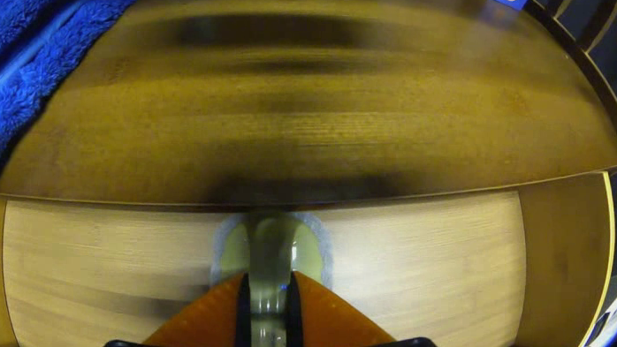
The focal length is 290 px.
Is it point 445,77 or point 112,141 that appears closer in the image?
point 112,141

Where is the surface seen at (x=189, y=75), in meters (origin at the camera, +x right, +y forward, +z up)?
(-0.040, 0.088, 0.039)

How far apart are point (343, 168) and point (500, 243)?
7.7 centimetres

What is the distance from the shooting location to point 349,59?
0.099m

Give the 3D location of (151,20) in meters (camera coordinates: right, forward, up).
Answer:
(-0.068, 0.098, 0.079)

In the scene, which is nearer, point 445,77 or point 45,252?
point 45,252

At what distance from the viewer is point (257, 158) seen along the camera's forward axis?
0.264 feet

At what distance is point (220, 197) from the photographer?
0.075 m

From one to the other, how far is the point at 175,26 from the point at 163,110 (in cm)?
5.1

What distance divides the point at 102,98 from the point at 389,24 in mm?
124

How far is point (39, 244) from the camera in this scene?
0.231 ft

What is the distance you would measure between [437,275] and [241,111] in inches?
3.59

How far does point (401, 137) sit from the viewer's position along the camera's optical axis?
3.47 inches

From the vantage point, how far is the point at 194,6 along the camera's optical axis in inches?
4.10

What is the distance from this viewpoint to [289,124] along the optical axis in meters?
0.085

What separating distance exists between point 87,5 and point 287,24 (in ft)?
0.314

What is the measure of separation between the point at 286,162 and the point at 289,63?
0.141 feet

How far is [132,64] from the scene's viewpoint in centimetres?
8.8

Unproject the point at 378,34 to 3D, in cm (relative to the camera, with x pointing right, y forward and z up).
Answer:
(3.2, 10.7, 6.6)

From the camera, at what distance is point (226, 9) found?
0.104 metres
